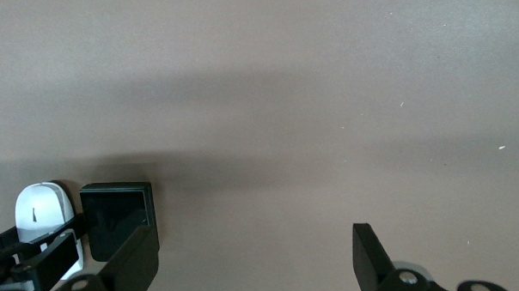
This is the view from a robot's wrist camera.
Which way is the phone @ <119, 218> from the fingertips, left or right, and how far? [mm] Something like 150mm to the left.
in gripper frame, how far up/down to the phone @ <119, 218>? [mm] It's 72mm down in the gripper's frame.
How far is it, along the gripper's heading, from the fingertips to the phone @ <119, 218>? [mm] 170mm in the pointing direction.
